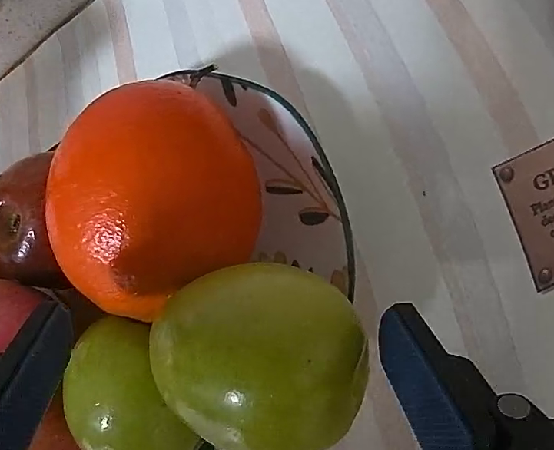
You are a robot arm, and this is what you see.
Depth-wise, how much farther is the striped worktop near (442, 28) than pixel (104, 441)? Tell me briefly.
The front-to-back separation from pixel (104, 441) back to the striped worktop near (442, 28) is 0.038 metres.
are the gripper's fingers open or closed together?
they're open, with a wide gap between them.
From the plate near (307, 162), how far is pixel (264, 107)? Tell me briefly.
A straight line from the plate near (307, 162) to pixel (264, 107) would be 0.028 metres long.
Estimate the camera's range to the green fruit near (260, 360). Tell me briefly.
The estimated depth of the green fruit near (260, 360) from the camera is 0.105 metres.
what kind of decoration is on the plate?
it has a painted design of thin branches with dark leaves.
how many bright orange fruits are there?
just one
